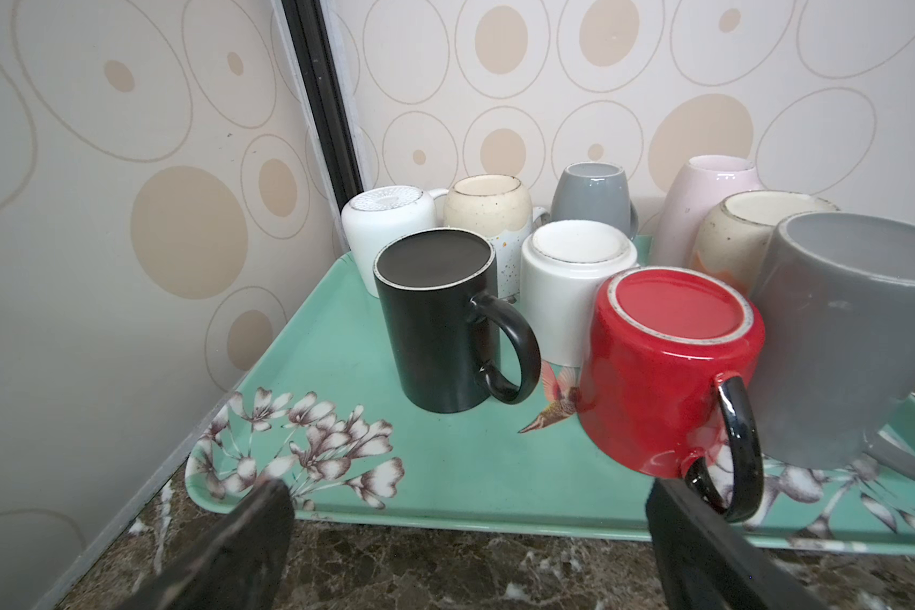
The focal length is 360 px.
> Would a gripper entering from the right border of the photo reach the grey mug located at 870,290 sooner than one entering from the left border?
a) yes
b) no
a
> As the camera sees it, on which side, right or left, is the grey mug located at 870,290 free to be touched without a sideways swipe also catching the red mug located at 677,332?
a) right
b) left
a
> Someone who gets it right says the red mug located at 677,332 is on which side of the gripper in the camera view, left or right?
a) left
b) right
b
